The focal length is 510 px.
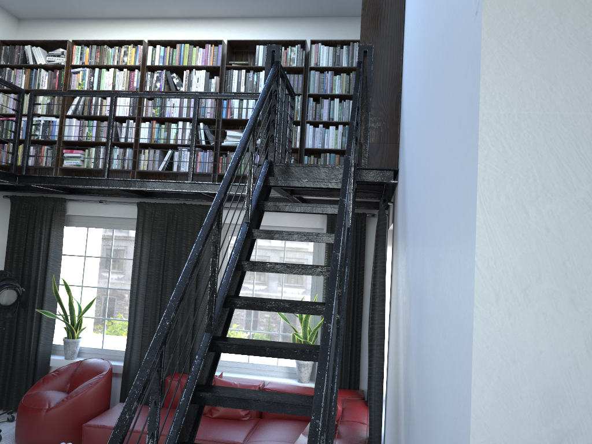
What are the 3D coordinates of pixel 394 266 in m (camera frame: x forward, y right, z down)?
(3.26, 0.63, 0.41)

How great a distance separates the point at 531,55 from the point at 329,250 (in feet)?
14.9

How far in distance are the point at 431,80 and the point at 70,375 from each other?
5105 mm

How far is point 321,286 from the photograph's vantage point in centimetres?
535

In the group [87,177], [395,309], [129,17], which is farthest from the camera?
[129,17]

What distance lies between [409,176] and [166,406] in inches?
156

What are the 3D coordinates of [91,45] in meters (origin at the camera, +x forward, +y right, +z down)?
(5.85, -2.34, -1.78)

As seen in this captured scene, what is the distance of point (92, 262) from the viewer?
5.90 meters

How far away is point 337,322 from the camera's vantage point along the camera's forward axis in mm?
2197

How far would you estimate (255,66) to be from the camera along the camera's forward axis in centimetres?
540

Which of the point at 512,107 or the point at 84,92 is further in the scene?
the point at 84,92

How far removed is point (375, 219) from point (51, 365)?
12.8ft

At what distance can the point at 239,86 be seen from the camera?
544 centimetres

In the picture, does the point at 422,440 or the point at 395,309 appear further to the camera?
the point at 395,309

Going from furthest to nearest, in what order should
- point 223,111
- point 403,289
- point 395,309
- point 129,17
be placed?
point 129,17 > point 223,111 > point 395,309 > point 403,289

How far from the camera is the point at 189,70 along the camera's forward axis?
563 cm

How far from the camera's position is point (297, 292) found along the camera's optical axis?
552 cm

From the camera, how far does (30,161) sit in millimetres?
5694

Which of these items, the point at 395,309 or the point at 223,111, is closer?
the point at 395,309

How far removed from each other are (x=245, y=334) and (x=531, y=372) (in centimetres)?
506

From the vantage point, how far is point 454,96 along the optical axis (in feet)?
3.38

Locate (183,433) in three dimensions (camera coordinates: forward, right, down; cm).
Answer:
(200, -44, 91)

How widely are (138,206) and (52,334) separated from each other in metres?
1.72
